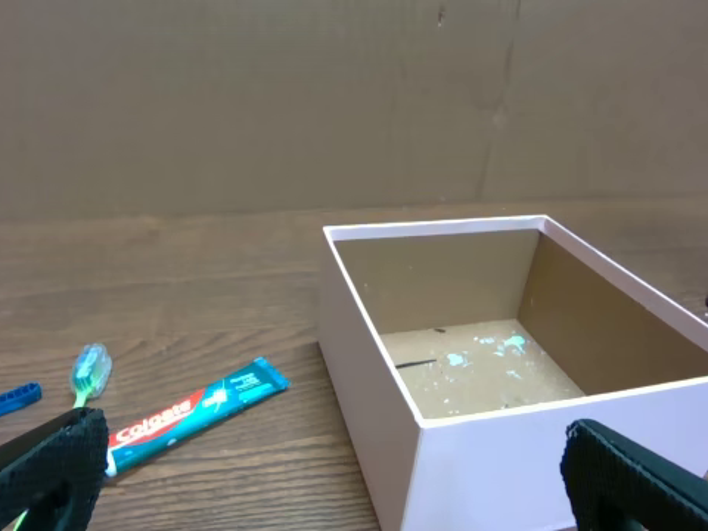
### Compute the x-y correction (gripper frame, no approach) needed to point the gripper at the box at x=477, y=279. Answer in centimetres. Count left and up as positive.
-12.0, -11.2

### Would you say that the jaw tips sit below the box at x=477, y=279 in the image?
yes

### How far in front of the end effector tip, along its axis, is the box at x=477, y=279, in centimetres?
28.2

